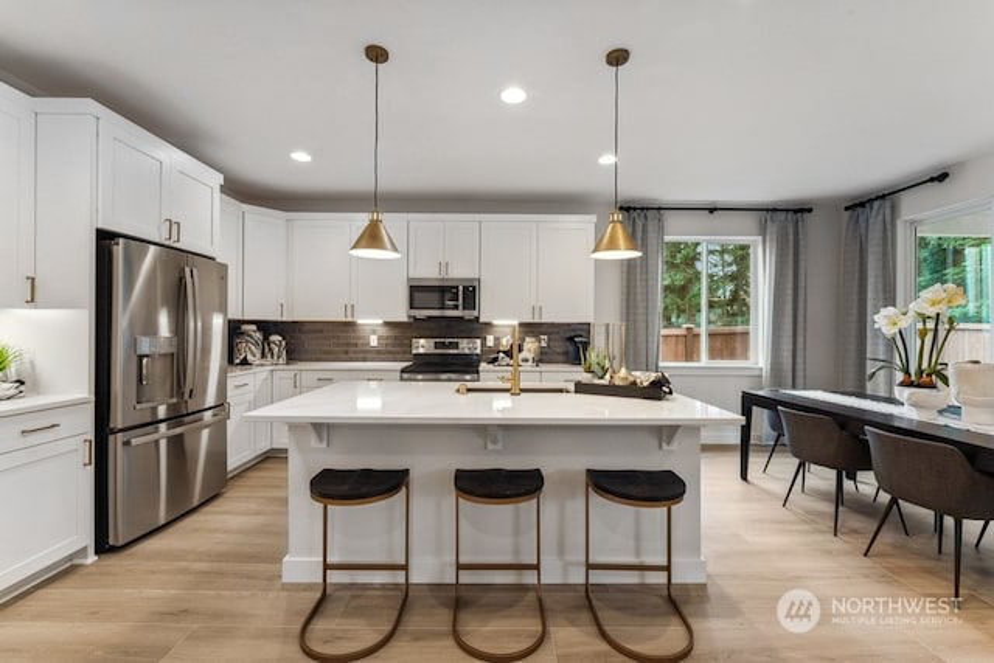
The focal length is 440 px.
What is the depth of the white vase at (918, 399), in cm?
263.9
